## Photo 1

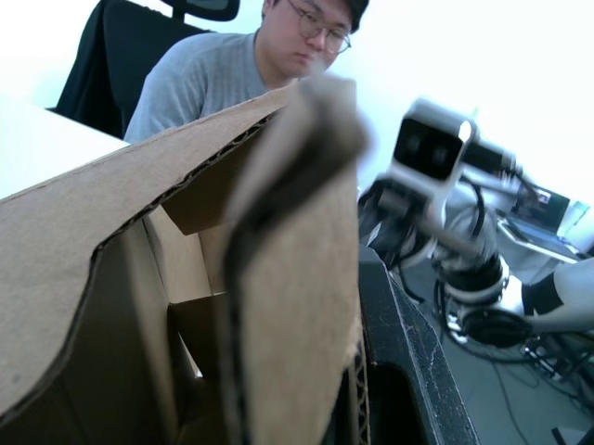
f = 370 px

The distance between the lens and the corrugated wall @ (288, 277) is 8 cm.
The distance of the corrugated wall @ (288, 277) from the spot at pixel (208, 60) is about 84 cm.
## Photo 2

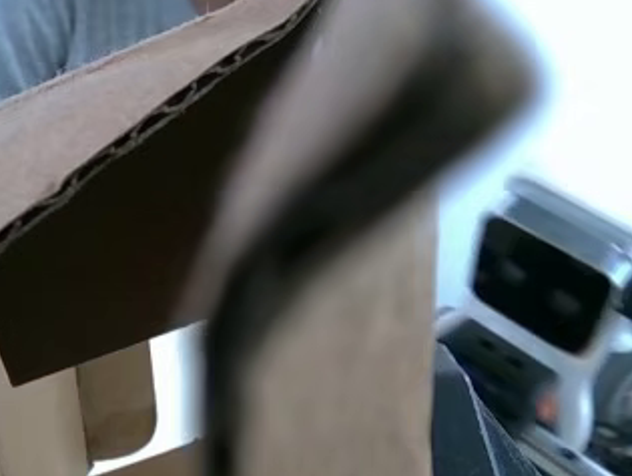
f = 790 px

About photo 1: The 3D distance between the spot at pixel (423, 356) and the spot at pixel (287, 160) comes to 5 cm.
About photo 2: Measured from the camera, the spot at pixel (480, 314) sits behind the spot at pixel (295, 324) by 16 cm.
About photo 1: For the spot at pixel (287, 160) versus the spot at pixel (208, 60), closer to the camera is the spot at pixel (287, 160).
